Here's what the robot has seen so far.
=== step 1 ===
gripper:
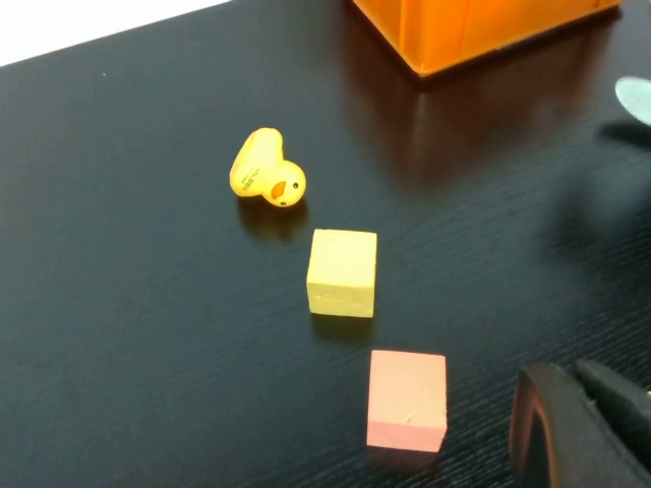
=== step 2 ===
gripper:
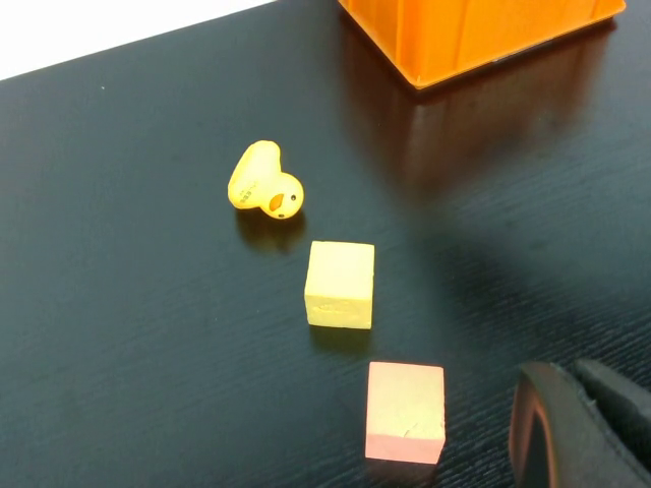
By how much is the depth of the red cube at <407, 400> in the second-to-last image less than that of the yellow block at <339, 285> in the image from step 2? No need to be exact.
46 mm
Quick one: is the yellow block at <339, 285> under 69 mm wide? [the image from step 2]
yes
